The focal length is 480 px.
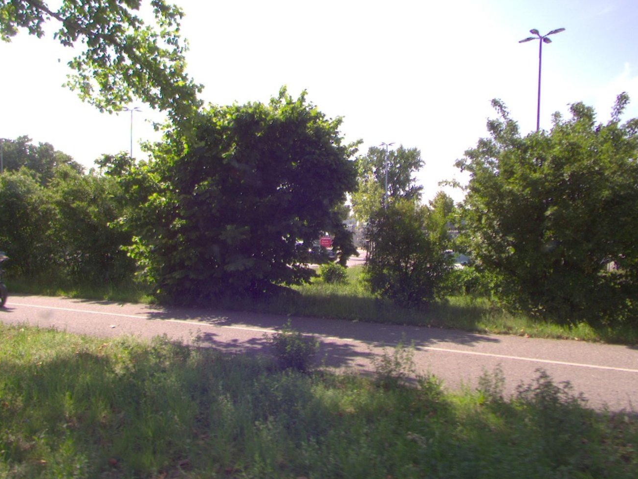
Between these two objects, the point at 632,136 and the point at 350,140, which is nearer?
the point at 632,136

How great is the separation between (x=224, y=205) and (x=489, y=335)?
21.3 ft

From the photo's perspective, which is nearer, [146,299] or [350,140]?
[146,299]

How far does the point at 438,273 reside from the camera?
10.4 metres

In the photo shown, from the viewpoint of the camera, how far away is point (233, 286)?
11.5 meters

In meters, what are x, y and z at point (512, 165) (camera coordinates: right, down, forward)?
(3.60, -1.33, 9.25)

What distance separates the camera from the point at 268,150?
1136 centimetres

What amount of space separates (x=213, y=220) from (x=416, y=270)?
532 cm

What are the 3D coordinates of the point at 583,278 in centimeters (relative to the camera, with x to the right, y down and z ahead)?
(455, 65, 866)

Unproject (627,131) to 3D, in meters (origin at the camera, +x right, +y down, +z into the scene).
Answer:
(5.57, -1.89, 9.13)

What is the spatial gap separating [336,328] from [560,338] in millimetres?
3617

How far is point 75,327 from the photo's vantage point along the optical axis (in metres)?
8.45

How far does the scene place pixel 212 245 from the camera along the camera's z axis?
11.6 meters

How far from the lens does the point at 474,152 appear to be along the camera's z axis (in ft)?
31.5

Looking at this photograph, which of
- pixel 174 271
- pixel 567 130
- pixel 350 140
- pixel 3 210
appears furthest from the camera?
pixel 3 210

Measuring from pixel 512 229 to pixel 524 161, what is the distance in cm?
140

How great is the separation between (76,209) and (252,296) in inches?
277

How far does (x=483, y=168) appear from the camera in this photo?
9131 mm

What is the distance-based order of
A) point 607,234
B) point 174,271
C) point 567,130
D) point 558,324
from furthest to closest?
point 174,271 > point 567,130 > point 558,324 > point 607,234

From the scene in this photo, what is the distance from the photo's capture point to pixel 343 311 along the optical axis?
32.5ft

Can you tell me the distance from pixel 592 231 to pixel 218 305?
7.76 metres

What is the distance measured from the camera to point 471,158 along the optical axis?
31.8ft

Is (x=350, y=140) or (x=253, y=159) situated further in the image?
(x=350, y=140)
